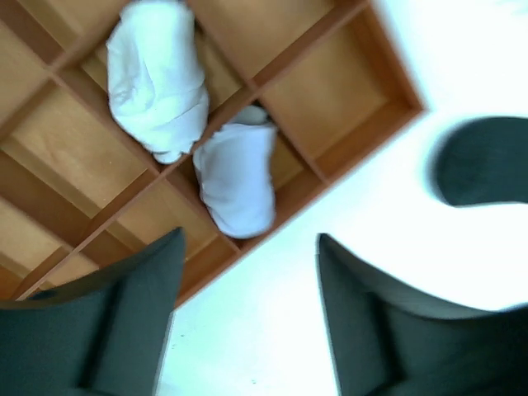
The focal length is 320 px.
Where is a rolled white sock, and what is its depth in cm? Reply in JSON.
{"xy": [238, 177], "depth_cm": 22.1}
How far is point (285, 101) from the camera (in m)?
0.257
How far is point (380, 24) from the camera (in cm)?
20.0
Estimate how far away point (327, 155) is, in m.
0.268
